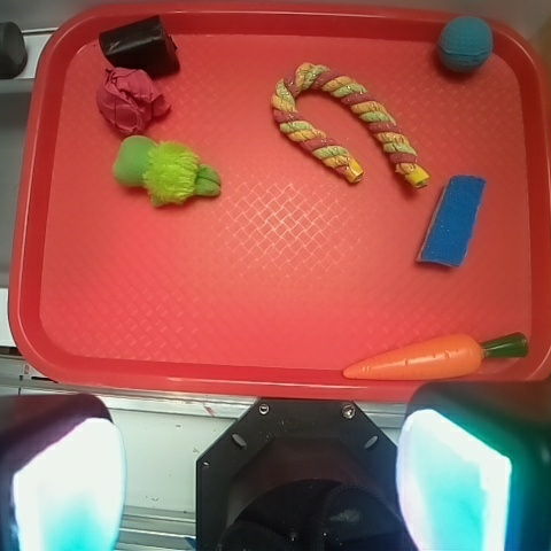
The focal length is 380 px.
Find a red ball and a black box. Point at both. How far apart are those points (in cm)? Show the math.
Red ball: at (130, 99), depth ≈ 27.1 cm
Black box: at (140, 45), depth ≈ 26.7 cm
Offset across the image ≈ 4.0 cm
Depth offset = 27.1 − 26.7 = 0.4 cm
Straight-line distance = √(offset across the image² + depth offset²) = √(4.0² + 0.4²) = 4.0 cm
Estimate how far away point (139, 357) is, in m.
0.286
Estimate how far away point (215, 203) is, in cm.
29.3
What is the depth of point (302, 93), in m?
0.298
